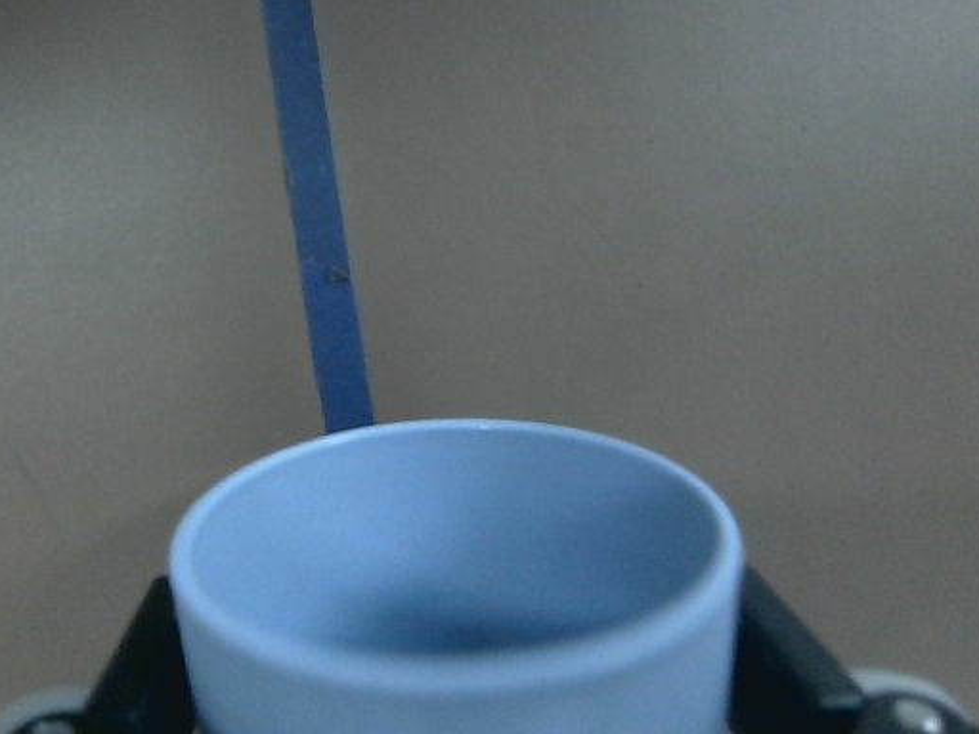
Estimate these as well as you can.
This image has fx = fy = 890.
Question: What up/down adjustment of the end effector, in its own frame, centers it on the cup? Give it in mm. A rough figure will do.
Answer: up by 3 mm

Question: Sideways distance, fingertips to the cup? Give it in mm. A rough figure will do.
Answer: right by 2 mm

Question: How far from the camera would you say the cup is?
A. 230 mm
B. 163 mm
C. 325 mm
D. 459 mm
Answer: B. 163 mm

